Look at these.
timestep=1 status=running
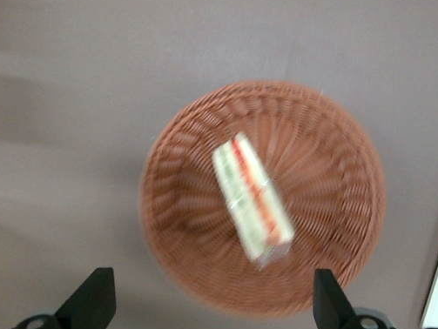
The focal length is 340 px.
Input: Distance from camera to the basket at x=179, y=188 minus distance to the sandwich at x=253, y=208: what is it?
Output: Around 0.094m deeper.
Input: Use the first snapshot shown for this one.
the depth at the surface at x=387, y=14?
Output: It's 0.404m away.
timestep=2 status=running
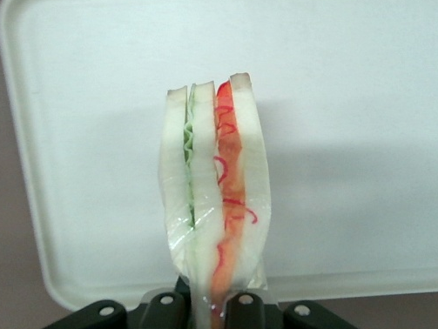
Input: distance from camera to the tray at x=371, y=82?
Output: About 0.262m from the camera.
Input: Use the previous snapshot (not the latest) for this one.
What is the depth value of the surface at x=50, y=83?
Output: About 0.454m.
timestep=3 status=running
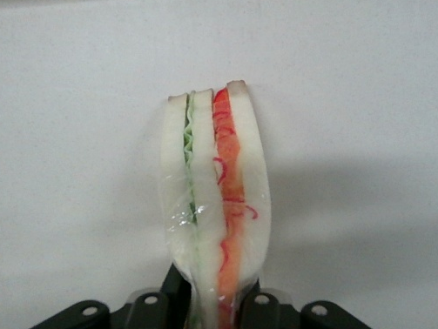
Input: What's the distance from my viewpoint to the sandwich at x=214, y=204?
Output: Close to 0.137m.
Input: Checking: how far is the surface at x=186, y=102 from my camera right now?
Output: It's 0.187m away.
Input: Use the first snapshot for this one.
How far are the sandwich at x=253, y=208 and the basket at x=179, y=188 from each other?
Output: 0.128m
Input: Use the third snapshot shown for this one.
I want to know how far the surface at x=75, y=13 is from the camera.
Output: I'd say 0.196m.
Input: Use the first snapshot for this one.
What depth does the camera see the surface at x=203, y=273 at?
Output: About 0.444m from the camera.
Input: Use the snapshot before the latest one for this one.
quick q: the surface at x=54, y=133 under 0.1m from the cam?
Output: no
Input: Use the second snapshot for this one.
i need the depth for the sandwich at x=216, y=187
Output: Around 0.139m.
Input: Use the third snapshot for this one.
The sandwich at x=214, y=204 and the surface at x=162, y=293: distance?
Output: ~0.038m
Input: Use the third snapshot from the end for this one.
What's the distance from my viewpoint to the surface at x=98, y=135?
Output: It's 0.458m away.
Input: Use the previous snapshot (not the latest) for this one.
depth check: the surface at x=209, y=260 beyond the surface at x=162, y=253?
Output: no
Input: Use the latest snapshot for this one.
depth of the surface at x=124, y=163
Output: Estimated at 0.207m.
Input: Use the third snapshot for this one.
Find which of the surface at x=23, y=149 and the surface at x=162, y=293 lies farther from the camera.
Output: The surface at x=23, y=149 lies farther out.
